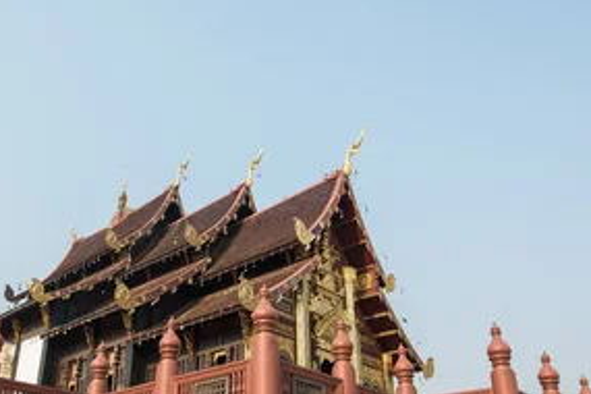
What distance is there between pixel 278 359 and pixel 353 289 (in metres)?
8.24

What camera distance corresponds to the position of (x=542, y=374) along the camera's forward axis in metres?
11.6

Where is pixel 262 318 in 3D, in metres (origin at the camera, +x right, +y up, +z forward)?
(-0.49, -1.78, 8.91)

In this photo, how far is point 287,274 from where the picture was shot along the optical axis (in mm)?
14564

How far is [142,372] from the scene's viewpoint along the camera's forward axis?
578 inches

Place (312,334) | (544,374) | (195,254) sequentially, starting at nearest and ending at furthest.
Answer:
(544,374) < (312,334) < (195,254)

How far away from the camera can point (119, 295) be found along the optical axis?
15.6 meters

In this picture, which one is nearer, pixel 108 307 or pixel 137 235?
pixel 108 307

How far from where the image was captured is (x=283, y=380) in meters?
8.50

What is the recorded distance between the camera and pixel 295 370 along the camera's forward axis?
874 centimetres

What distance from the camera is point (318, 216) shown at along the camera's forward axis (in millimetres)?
15977

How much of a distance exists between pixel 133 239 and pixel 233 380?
35.3 ft

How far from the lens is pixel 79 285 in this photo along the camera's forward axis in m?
17.5

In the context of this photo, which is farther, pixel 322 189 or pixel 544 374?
pixel 322 189

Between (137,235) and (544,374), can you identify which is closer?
(544,374)

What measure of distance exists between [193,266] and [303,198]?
12.8 feet

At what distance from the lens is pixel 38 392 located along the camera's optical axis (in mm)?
9737

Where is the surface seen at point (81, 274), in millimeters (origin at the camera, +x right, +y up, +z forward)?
(-6956, -2570, 19744)

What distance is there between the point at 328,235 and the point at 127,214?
10156 mm

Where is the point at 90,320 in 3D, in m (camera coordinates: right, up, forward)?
(-5.29, -3.20, 15.49)

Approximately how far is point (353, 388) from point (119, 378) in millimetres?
7298

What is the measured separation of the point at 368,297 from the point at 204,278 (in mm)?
4359

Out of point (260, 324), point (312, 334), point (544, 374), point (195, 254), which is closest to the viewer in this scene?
point (260, 324)
